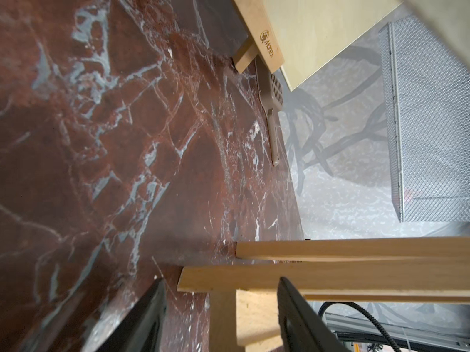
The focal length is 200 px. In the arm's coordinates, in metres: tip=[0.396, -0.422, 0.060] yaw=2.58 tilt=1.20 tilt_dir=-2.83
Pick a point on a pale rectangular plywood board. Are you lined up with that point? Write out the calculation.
Pale rectangular plywood board: pixel (317, 27)
Where the gripper would land if lowered straight down: (155, 279)
Gap right in the image ≈ 0.133 m
Gap up in the image ≈ 0.270 m
Image right, in the arm's axes = (cos(yaw), sin(yaw)) = (cos(2.58), sin(2.58)) = (-0.846, 0.533)
Image up, in the arm's axes = (-sin(yaw), cos(yaw)) = (-0.533, -0.846)
Move = gap right × image right + gap up × image up = 0.133 × (-0.846, 0.533) + 0.270 × (-0.533, -0.846) = (-0.256, -0.158) m
New position = tip + move = (0.396, -0.422) + (-0.256, -0.158) = (0.140, -0.580) m
Length of the move = √((-0.256)² + (-0.158)²) = 0.301 m
Lined up (within 0.02 m)? 0.301 ≥ 0.02, so no
